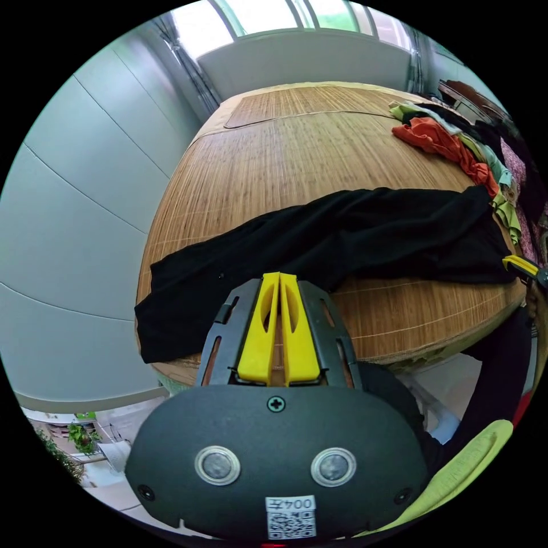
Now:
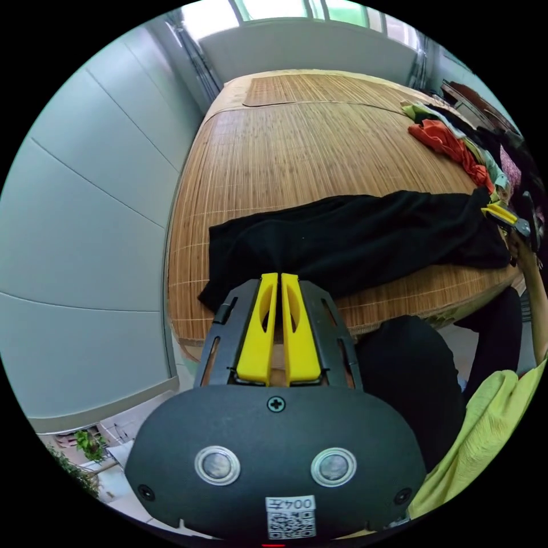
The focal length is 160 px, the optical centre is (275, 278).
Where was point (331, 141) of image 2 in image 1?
[294, 156]
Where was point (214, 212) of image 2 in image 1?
[173, 240]
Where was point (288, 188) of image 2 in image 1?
[238, 213]
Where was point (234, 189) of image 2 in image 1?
[191, 218]
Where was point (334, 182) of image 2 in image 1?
[284, 203]
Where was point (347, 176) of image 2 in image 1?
[302, 193]
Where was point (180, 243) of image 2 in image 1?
[147, 268]
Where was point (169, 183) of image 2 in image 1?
hidden
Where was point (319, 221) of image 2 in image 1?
[256, 248]
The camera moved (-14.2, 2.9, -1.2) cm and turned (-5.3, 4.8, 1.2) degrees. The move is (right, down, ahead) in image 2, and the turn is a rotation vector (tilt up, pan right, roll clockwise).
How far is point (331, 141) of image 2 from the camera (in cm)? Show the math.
Same point in image 1: (294, 156)
Lens distortion: too large to triangulate
Depth by eye: about 33.7 cm
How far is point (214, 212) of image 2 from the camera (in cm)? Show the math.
Same point in image 1: (173, 240)
Lens distortion: too large to triangulate
Depth by eye: about 31.1 cm
